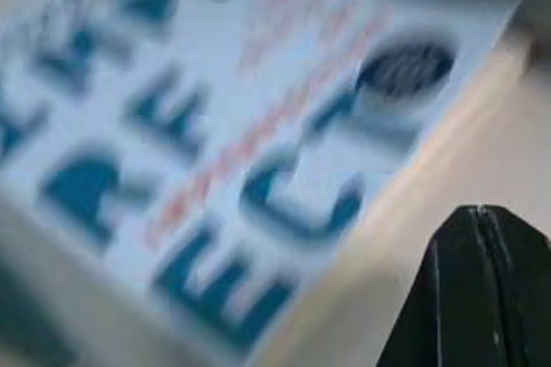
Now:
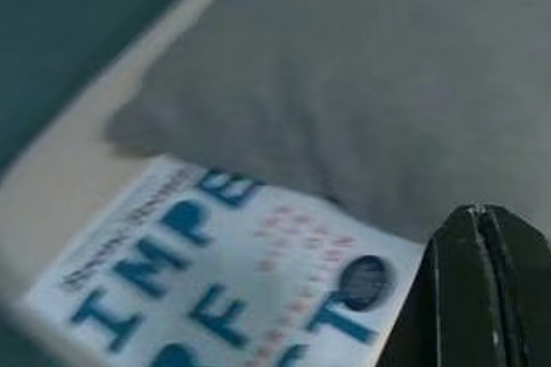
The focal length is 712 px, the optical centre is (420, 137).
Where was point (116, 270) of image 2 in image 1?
[31, 58]
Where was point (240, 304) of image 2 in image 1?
[203, 103]
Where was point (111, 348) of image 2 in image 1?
[0, 161]
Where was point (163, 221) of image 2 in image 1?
[115, 5]
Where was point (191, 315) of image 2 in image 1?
[126, 118]
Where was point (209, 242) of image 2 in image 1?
[171, 23]
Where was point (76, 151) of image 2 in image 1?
out of view
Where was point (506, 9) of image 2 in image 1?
out of view
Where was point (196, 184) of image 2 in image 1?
out of view
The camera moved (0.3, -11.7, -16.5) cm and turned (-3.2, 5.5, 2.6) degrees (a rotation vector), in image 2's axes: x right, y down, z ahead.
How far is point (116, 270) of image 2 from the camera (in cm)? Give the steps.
In image 1: (31, 58)
Lens distortion: small
Without the rotation = (31, 58) rotated by (3.2, -5.5, -2.6) degrees = (-71, 32)
Parallax in y = 32 − 270 = -238 px
Pixels from centre = 32 − 137 = -105 px
Depth = (focal length × move down − pixels from centre × move ahead) / parallax = (712 × (-11.7) − (-105) × (-16.5)) / (-238) = (-8330.4 − 1732.5) / (-238) = -10062.9 / (-238) = 42.3 cm
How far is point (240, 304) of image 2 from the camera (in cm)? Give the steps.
In image 1: (203, 103)
Lens distortion: small
Without the rotation = (203, 103) rotated by (3.2, -5.5, -2.6) degrees = (122, 73)
Parallax in y = 73 − 304 = -231 px
Pixels from centre = 73 − 137 = -64 px
Depth = (focal length × move down − pixels from centre × move ahead) / parallax = (712 × (-11.7) − (-64) × (-16.5)) / (-231) = (-8330.4 − 1056) / (-231) = -9386.4 / (-231) = 40.6 cm
